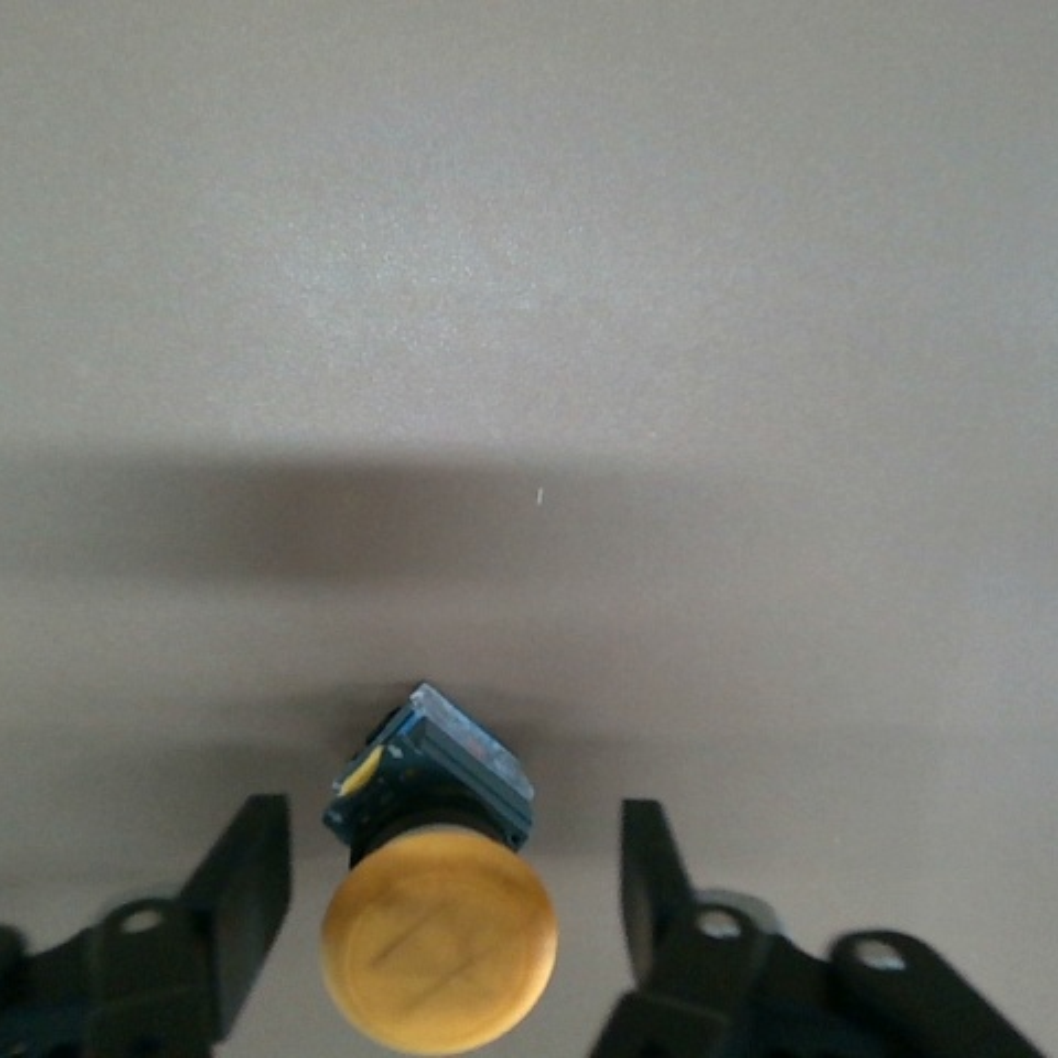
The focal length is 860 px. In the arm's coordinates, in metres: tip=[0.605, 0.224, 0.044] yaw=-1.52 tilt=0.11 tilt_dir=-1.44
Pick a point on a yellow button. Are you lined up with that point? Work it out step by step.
Yellow button: at (439, 946)
Spot straight below the gripper: (460, 842)
Error right in the picture ≈ -0.005 m
Error up in the picture ≈ -0.002 m
Picture right, in the arm's axes = (cos(yaw), sin(yaw)) = (cos(-1.52), sin(-1.52)) = (0.051, -0.999)
Picture up, in the arm's axes = (-sin(yaw), cos(yaw)) = (0.999, 0.051)
Move = error right × picture right + error up × picture up = -0.005 × (0.051, -0.999) + (-0.002) × (0.999, 0.051) = (-0.002, 0.005) m
Goal = tip + move = (0.605, 0.224) + (-0.002, 0.005) = (0.603, 0.229) m
Length of the move = √((-0.002)² + 0.005²) = 0.005 m
Lined up (within 0.02 m)? 0.005 < 0.02, so yes
